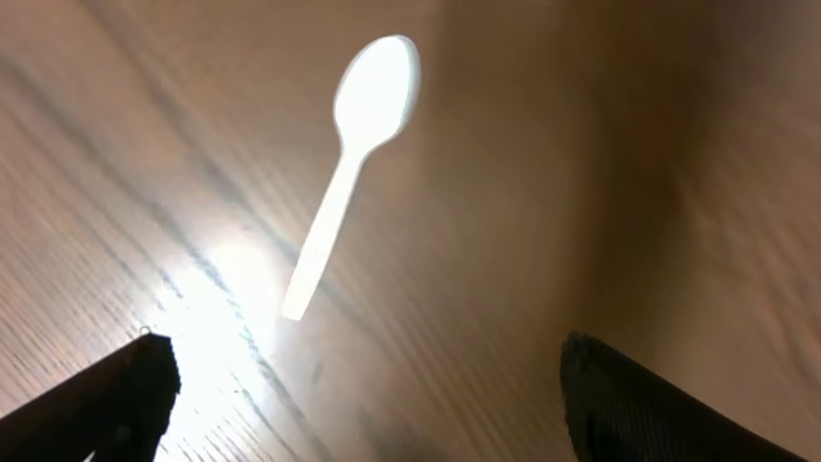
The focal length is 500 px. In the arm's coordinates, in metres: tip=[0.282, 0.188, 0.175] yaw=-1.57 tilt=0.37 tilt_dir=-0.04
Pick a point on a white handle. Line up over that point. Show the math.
White handle: pixel (316, 253)
Going straight down, the gripper lands at: (355, 215)
Offset right in the image ≈ -0.022 m
Offset up in the image ≈ -0.022 m
Image right, in the arm's axes = (cos(yaw), sin(yaw)) = (cos(-1.57), sin(-1.57)) = (0.001, -1.000)
Image up, in the arm's axes = (-sin(yaw), cos(yaw)) = (1.000, 0.001)
Move = offset right * image right + offset up * image up = -0.022 * (0.001, -1.000) + (-0.022) * (1.000, 0.001) = (-0.022, 0.022) m
Target = tip + move = (0.282, 0.188) + (-0.022, 0.022) = (0.260, 0.210) m
Length of the move = sqrt((-0.022)^2 + 0.022^2) = 0.031 m
Lined up before the move (within 0.02 m)? 0.031 >= 0.02, so no
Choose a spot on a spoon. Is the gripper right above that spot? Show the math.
Spoon: pixel (378, 87)
Going straight down, the gripper lands at: (355, 215)
Offset right in the image ≈ 0.012 m
Offset up in the image ≈ 0.072 m
Image right, in the arm's axes = (cos(yaw), sin(yaw)) = (cos(-1.57), sin(-1.57)) = (0.001, -1.000)
Image up, in the arm's axes = (-sin(yaw), cos(yaw)) = (1.000, 0.001)
Move = offset right * image right + offset up * image up = 0.012 * (0.001, -1.000) + 0.072 * (1.000, 0.001) = (0.072, -0.012) m
Target = tip + move = (0.282, 0.188) + (0.072, -0.012) = (0.354, 0.176) m
Length of the move = sqrt(0.072^2 + (-0.012)^2) = 0.073 m
Lined up (within 0.02 m)? 0.073 >= 0.02, so no
